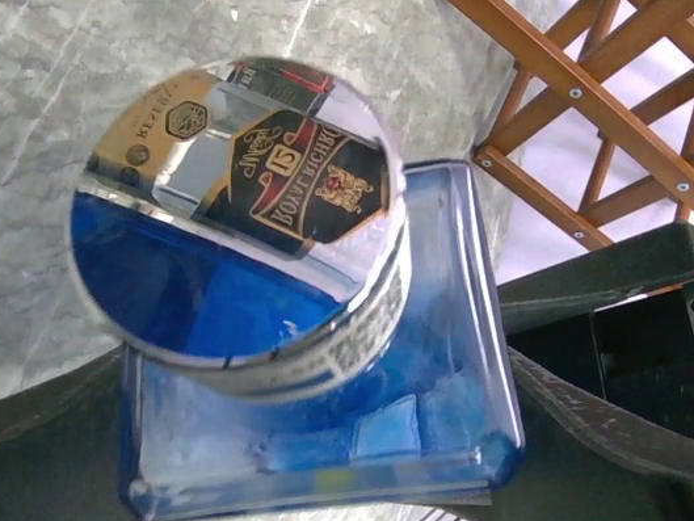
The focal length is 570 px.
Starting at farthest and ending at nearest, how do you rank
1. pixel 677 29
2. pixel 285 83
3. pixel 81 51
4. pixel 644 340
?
pixel 677 29, pixel 644 340, pixel 81 51, pixel 285 83

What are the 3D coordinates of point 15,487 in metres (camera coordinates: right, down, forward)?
(-0.045, 0.031, 0.075)

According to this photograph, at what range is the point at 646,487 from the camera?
0.203 ft

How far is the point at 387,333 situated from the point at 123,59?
0.144 meters

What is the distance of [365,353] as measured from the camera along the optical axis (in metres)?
0.088

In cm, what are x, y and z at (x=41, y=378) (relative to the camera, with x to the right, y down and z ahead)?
(-9.9, 3.8, 18.1)

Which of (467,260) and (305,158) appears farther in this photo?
(467,260)

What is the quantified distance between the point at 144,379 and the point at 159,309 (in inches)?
1.14

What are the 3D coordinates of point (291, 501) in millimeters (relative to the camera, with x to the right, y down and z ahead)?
(-9, 37, 87)

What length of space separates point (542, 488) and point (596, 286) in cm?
14.0

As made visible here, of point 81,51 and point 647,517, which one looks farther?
point 81,51

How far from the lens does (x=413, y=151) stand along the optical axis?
37.4 cm

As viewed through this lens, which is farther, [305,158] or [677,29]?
[677,29]

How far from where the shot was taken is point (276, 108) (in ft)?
0.271

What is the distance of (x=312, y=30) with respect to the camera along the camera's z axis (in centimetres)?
26.3

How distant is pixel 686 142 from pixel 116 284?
0.428 metres

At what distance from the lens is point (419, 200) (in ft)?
0.353

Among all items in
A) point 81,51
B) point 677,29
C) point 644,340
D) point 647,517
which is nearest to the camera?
point 647,517

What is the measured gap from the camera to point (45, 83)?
165 millimetres

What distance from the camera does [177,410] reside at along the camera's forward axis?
91 millimetres

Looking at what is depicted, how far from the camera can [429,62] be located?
0.368m

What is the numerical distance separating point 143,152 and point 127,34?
0.126 meters

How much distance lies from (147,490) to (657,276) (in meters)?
0.192
